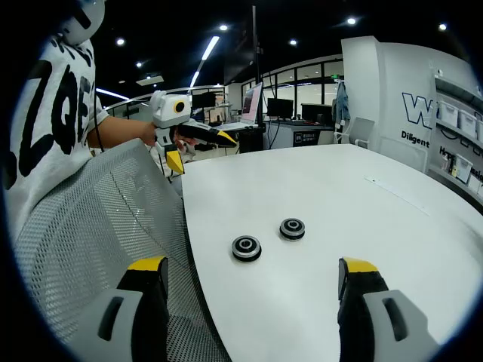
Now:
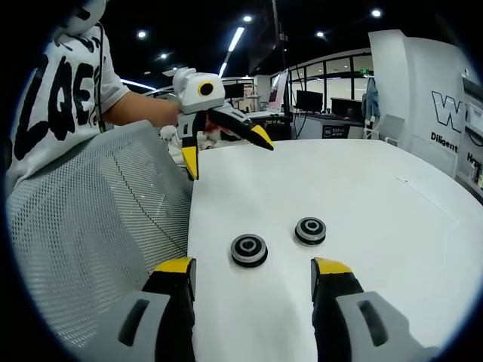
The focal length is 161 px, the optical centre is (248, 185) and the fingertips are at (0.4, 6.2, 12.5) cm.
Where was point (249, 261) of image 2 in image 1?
[247, 257]
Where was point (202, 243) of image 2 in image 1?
[203, 244]
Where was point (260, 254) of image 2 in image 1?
[256, 250]
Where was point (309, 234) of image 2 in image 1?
[291, 231]
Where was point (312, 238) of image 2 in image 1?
[294, 234]
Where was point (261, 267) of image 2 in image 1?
[257, 261]
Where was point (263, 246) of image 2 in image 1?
[257, 244]
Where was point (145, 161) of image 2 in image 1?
[139, 177]
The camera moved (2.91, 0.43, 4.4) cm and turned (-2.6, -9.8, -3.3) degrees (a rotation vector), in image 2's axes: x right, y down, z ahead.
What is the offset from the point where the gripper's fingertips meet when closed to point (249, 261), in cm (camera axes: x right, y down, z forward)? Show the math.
In image 1: (247, 257)
Lens distortion: small
Without the rotation = (247, 257) rotated by (2.6, 9.8, 3.3) degrees = (271, 250)
Disparity in x = 271 - 249 = 22 px
Pixels from centre = 271 - 248 = 23 px
Depth = (focal length · move right - pixels from centre · move ahead) / disparity = (161 · 2.91 - 23 · 4.4) / 22 = (468.51 - 101.2) / 22 = 367.31 / 22 = 16.7 cm
Right of the camera ≈ 0.1 cm
Down from the camera ≈ 8.6 cm
From the fingertips = (right, down, depth) - fingertips = (0.1, 8.6, 16.7) - (0.4, 6.2, 12.5) = (-0.3, 2.4, 4.2) cm
If I closed now, would that point be between the fingertips? no
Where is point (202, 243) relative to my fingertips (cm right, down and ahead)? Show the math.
In image 1: (203, 244)
Lens distortion: small
Without the rotation = (203, 244) rotated by (2.6, 9.8, 3.3) degrees = (229, 232)
Disparity in x = 229 - 202 = 27 px
Pixels from centre = 229 - 248 = -19 px
Depth = (focal length · move right - pixels from centre · move ahead) / disparity = (161 · 2.91 - (-19) · 4.4) / 27 = (468.51 - (-83.6)) / 27 = 552.11 / 27 = 20.4 cm
Right of the camera ≈ -6.3 cm
Down from the camera ≈ 8.1 cm
From the fingertips = (right, down, depth) - fingertips = (-6.3, 8.1, 20.4) - (0.4, 6.2, 12.5) = (-6.7, 1.9, 7.9) cm
If I closed now, would that point be between the fingertips? no
